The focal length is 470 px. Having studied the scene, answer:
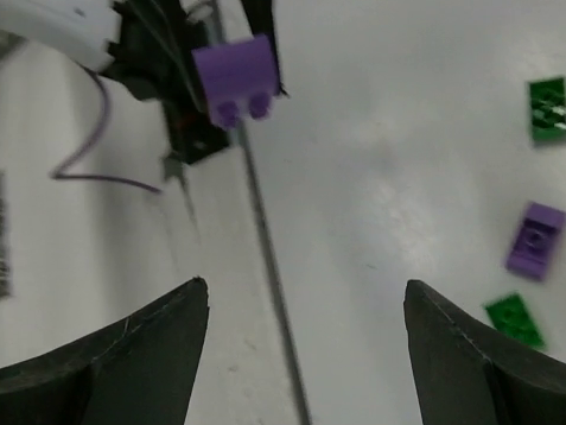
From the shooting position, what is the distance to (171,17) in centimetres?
20.3

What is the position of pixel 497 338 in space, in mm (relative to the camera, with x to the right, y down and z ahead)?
(44, 26, 91)

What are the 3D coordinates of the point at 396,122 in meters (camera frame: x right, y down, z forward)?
(0.118, -0.092, 0.478)

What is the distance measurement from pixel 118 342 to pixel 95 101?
76.1cm

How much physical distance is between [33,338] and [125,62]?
48.9 cm

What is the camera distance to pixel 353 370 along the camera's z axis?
45.4 cm

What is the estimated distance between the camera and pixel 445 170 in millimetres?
440

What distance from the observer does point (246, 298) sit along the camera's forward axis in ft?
1.76

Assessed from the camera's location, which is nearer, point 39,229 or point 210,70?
point 210,70

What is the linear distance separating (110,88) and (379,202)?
50.9cm

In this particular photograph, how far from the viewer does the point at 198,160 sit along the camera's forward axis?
0.62 meters

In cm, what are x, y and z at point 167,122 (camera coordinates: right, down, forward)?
(-16.0, -12.5, 67.4)

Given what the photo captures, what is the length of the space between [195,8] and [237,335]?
0.45 metres

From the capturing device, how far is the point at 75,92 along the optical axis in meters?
0.81

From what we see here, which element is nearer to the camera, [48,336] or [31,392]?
[31,392]

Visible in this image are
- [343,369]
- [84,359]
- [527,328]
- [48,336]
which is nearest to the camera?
[84,359]

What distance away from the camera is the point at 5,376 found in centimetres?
7.8

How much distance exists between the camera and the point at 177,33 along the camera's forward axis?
206 millimetres

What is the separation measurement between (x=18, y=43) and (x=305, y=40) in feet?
2.20

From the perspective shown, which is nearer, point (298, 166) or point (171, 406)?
point (171, 406)

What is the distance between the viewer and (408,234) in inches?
17.67

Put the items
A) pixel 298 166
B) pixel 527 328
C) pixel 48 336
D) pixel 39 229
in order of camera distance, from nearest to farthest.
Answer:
pixel 527 328 → pixel 298 166 → pixel 48 336 → pixel 39 229

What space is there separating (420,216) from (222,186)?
0.26 metres
